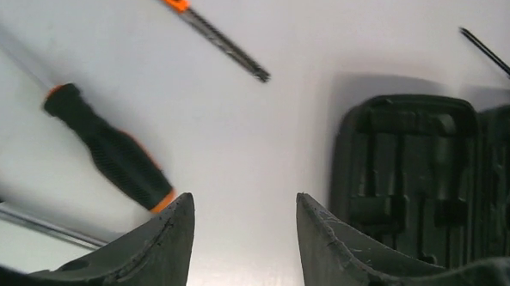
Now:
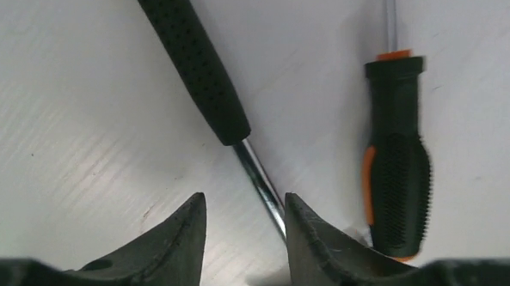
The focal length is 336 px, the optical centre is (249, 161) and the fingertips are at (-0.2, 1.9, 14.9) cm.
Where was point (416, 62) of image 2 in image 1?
[70, 89]
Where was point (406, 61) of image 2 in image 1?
[61, 91]
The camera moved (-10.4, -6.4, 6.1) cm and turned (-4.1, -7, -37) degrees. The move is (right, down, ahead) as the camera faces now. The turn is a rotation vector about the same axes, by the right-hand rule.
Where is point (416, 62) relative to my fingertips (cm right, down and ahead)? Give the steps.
Match in image 1: (70, 89)
Lens distortion: small
Without the rotation = (70, 89) rotated by (4.1, 7, 37) degrees = (197, -11)
Disparity in x = 197 − 416 = -219 px
Pixels from centre = 197 − 249 = -52 px
Depth = (focal length × move right − pixels from centre × move ahead) ÷ disparity = (336 × (-10.4) − (-52) × 6.1) ÷ (-219) = (-3494.4 − (-317.2)) ÷ (-219) = -3177.2 ÷ (-219) = 14.5 cm
Right of the camera = (x − centre x) × depth ÷ focal length = (416 − 249) × 14.5 ÷ 336 = 7.2 cm
Down from the camera = (y − centre y) × depth ÷ focal length = (62 − 161) × 14.5 ÷ 336 = -4.3 cm
From the fingertips = (right, down, depth) − fingertips = (7.2, -4.3, 14.5) − (-0.2, 1.9, 14.9) = (7.4, -6.2, -0.4) cm
Between the fingers? no
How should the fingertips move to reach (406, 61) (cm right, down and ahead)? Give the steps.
Match in image 1: (61, 91)
Lens distortion: small
Without the rotation = (61, 91) rotated by (4.1, 7, 37) degrees = (189, -14)
Disparity in x = 189 − 406 = -217 px
Pixels from centre = 189 − 249 = -60 px
Depth = (focal length × move right − pixels from centre × move ahead) ÷ disparity = (336 × (-10.4) − (-60) × 6.1) ÷ (-217) = (-3494.4 − (-366)) ÷ (-217) = -3128.4 ÷ (-217) = 14.4 cm
Right of the camera = (x − centre x) × depth ÷ focal length = (406 − 249) × 14.4 ÷ 336 = 6.7 cm
Down from the camera = (y − centre y) × depth ÷ focal length = (61 − 161) × 14.4 ÷ 336 = -4.3 cm
From the fingertips = (right, down, depth) − fingertips = (6.7, -4.3, 14.4) − (-0.2, 1.9, 14.9) = (6.9, -6.2, -0.5) cm
Between the fingers? no
